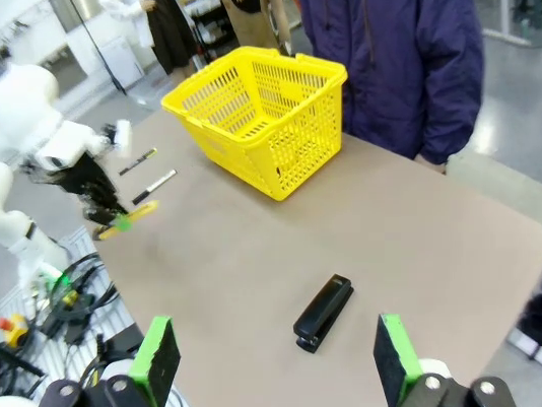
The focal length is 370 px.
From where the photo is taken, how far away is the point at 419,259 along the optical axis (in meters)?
0.551

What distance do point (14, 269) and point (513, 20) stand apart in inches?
193.33

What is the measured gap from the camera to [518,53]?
7.826 ft

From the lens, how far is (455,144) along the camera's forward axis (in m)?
0.743

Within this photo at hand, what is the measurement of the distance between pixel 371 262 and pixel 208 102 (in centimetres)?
53.4

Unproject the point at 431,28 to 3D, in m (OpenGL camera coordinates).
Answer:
(0.293, 0.320, -0.577)

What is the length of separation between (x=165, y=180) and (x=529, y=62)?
2.896 metres

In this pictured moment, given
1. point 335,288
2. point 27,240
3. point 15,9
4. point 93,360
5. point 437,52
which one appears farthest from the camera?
point 15,9

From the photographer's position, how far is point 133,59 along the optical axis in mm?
3851

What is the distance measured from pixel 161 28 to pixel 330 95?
1928mm

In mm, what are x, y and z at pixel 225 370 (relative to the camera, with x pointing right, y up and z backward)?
(-69, -256, -522)

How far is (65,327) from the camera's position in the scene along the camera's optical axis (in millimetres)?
853

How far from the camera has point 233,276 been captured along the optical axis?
641 mm

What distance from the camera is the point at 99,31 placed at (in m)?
3.641

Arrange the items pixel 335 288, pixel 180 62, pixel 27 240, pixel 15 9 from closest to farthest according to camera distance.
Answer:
pixel 335 288, pixel 27 240, pixel 180 62, pixel 15 9

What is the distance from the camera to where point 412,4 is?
574 mm

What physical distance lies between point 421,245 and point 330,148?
27.5cm

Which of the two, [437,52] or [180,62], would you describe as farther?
[180,62]

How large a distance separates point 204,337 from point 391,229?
361mm

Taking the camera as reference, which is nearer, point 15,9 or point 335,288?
point 335,288

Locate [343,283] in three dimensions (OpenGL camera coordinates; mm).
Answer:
(107, -118, -527)

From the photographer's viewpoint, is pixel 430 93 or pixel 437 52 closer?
pixel 437 52

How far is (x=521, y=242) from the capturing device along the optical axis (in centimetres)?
50.4
